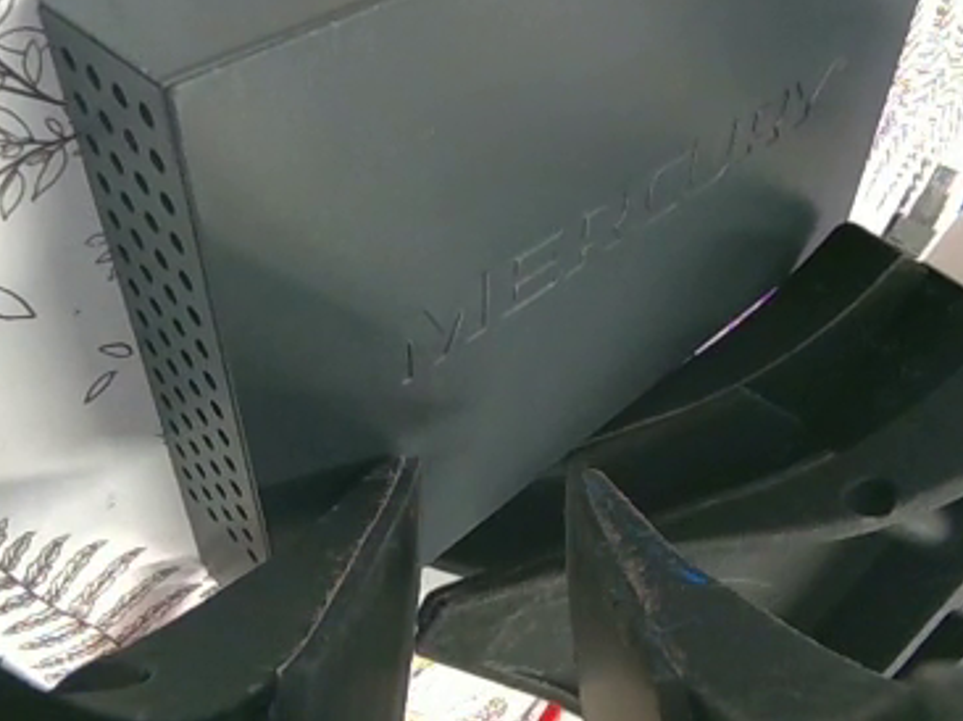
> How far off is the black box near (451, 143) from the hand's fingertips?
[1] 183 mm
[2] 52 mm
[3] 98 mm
[2]
